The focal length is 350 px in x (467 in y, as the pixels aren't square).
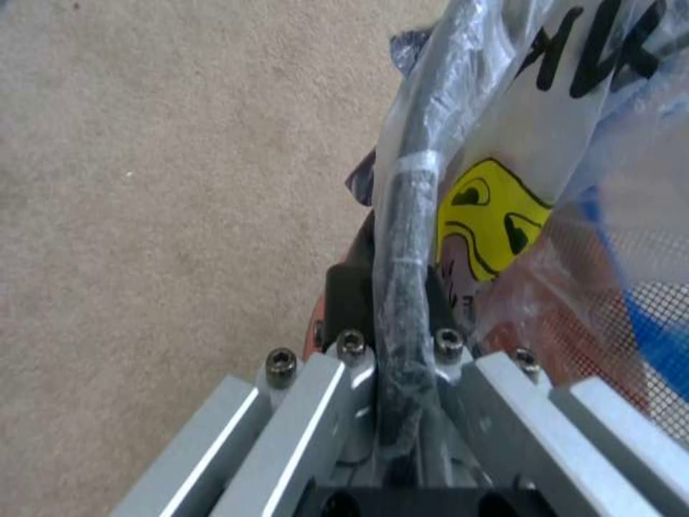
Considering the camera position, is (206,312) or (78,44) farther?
(78,44)

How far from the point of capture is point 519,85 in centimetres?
14.3

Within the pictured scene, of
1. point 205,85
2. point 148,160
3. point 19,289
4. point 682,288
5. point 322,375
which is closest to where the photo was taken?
point 322,375

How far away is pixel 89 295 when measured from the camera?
1.162 ft

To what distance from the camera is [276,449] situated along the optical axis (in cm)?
6.5

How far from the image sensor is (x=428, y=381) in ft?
0.282

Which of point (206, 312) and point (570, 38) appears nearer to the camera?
point (570, 38)

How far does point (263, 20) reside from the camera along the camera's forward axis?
0.510m

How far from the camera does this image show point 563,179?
0.158m

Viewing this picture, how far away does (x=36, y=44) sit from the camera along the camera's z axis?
41.4 centimetres

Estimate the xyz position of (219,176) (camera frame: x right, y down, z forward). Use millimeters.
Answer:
(-151, -75, 425)

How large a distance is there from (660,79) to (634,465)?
0.456 feet

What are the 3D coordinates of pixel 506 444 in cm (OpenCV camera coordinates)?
(3.4, 2.9, 7.2)

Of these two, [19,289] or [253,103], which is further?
[253,103]

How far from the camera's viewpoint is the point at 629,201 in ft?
0.594

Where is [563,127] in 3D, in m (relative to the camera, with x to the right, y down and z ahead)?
(0.093, -0.041, 0.147)

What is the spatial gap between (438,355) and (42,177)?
0.457 m

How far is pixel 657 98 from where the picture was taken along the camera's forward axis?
14.8 cm

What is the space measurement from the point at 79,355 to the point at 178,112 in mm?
234

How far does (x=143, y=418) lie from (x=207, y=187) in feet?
0.657

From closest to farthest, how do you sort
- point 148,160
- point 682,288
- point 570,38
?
point 570,38, point 682,288, point 148,160

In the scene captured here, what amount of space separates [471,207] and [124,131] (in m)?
0.406

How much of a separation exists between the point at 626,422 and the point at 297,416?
0.210ft
